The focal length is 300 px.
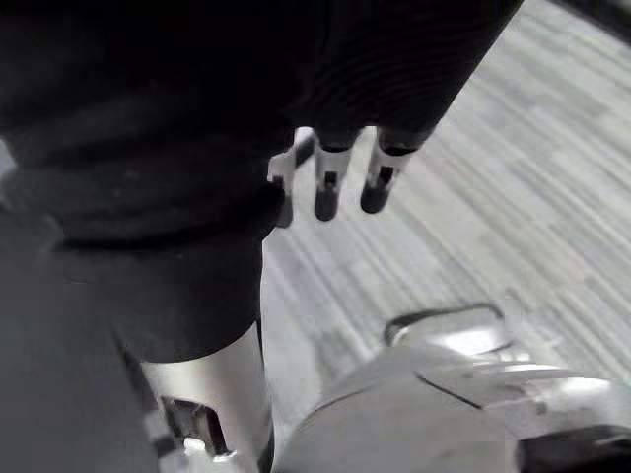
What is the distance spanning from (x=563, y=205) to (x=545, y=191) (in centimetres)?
3.6

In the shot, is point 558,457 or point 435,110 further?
point 558,457

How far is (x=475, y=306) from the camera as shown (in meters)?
0.512

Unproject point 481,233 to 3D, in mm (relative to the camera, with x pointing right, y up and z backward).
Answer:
(317, 28, -543)

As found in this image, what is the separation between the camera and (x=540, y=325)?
479 mm

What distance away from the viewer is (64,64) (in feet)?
0.099

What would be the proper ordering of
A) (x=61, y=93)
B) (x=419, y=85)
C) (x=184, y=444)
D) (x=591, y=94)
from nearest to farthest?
(x=61, y=93) → (x=419, y=85) → (x=184, y=444) → (x=591, y=94)

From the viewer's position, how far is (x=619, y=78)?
54.2 cm

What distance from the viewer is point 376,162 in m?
0.144

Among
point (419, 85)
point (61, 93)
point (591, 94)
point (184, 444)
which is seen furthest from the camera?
point (591, 94)

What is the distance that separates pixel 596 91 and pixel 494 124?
0.186m

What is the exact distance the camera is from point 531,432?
0.328ft

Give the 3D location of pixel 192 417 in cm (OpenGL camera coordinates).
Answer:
(-3.0, -4.4, -7.8)

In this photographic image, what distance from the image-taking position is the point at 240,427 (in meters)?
0.096

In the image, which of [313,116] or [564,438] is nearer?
[313,116]

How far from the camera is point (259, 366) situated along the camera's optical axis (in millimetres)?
86

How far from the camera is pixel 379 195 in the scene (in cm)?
17.1

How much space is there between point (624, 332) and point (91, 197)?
666 mm

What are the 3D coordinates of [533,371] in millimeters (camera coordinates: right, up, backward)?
(107, -58, -141)

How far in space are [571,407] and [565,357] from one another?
0.465 m

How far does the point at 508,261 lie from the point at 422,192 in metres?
0.196

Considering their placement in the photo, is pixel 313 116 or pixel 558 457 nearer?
pixel 313 116

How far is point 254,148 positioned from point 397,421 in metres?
0.108
